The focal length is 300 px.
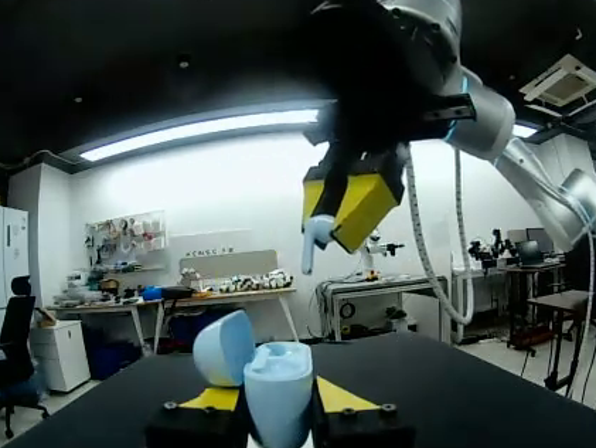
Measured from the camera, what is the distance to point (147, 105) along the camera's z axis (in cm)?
294.3

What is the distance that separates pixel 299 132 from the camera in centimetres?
343.8

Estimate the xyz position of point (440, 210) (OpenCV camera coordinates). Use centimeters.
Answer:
(165.4, -19.9, 319.6)

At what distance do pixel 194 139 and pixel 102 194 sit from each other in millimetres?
1369

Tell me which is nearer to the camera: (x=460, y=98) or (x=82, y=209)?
(x=460, y=98)

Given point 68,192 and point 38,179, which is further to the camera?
point 68,192

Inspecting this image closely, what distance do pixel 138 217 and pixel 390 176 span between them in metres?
3.508

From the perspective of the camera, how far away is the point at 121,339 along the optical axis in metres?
2.684

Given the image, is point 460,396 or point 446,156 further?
point 446,156

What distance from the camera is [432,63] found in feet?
0.591

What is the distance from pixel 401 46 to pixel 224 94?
10.679 feet

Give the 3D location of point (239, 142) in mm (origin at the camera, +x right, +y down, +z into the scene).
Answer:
(-666, -969, 3384)

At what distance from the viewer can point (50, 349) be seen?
1.722 metres

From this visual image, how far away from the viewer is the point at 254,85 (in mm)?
3027

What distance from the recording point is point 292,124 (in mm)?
3395

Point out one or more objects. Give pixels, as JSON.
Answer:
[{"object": "small pale earbud", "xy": [307, 248]}, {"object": "pale blue earbud case", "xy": [278, 407]}]

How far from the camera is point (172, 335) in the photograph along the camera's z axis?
2.572 metres

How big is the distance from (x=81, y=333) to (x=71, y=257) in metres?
1.392
